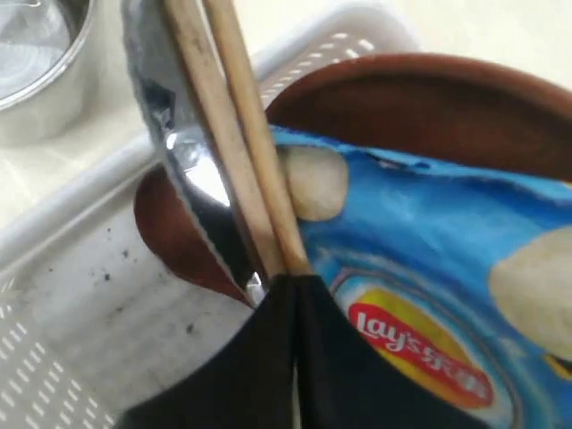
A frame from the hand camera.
Relative to the camera, the chip bag at 428,260 sits at a depth of 8.8 centimeters.
In camera coordinates, the spot at 368,182 has a depth of 9.3 centimeters.
Of the spot at 407,172 and the spot at 452,364, the more distant from the viewpoint is the spot at 452,364.
In camera coordinates, the spot at 524,271 has a depth of 7.4 centimeters.
